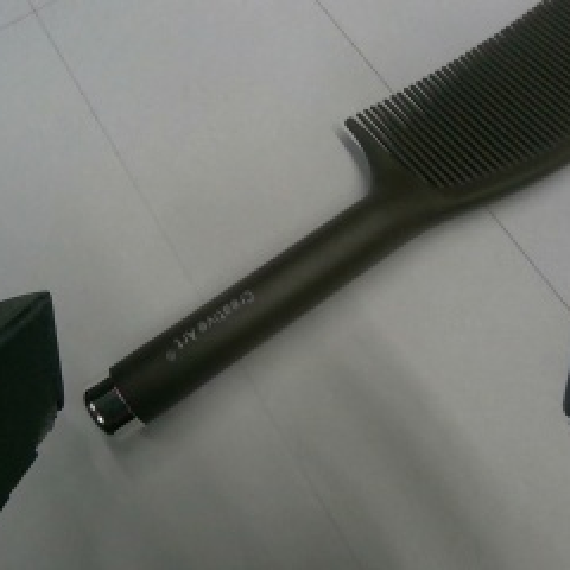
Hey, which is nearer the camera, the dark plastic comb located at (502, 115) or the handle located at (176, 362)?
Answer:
the handle
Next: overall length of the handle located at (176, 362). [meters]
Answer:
around 0.108 meters
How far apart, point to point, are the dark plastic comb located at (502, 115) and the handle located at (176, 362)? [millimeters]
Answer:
around 128 millimeters
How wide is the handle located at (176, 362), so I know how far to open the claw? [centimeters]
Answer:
around 1.7 centimeters
